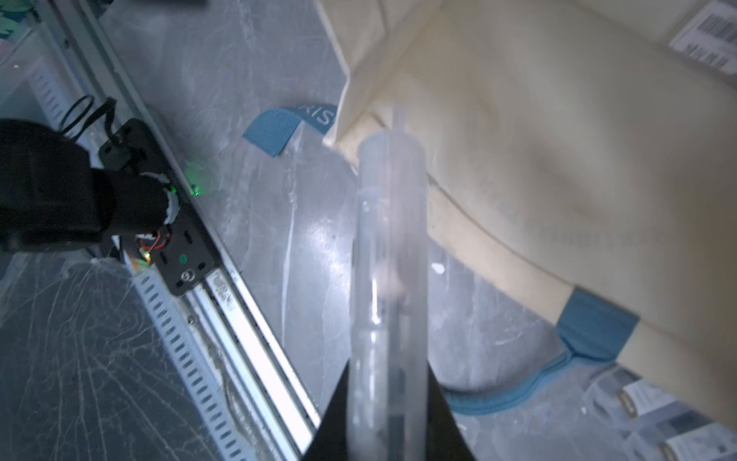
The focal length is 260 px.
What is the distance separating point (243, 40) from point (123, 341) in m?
0.375

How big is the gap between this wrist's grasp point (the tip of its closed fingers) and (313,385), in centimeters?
23.1

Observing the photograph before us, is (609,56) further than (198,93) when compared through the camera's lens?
No

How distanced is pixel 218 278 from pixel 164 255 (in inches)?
2.73

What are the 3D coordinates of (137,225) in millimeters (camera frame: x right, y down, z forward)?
(-247, 0, 266)

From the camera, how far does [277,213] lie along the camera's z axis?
0.290m

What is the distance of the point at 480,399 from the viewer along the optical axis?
0.251 meters

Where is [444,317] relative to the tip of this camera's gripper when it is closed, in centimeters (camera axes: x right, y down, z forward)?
(6.8, 3.5, 16.3)

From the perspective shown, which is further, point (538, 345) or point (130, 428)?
point (130, 428)

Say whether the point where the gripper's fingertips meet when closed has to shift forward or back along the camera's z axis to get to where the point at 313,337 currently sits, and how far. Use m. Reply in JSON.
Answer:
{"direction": "forward", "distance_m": 0.188}

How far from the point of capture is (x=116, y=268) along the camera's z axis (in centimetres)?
32.8

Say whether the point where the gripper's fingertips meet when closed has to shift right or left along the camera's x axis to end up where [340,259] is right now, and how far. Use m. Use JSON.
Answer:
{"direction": "left", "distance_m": 0.039}

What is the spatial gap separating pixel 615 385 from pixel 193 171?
1.584 ft

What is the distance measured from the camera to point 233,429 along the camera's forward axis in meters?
0.299

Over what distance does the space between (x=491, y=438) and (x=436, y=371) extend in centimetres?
7.7

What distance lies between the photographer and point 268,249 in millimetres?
292

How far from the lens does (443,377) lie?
0.259 m

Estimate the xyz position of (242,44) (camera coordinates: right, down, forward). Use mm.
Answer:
(-154, -195, 297)

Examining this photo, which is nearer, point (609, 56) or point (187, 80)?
point (609, 56)

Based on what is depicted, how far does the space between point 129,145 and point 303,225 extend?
240 millimetres

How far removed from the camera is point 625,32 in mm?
221

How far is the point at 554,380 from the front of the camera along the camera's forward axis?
24.1 centimetres

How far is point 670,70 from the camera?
0.213m

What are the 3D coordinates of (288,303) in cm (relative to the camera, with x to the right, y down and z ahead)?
(-9.8, 8.1, 28.8)

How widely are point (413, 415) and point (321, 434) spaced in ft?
0.077
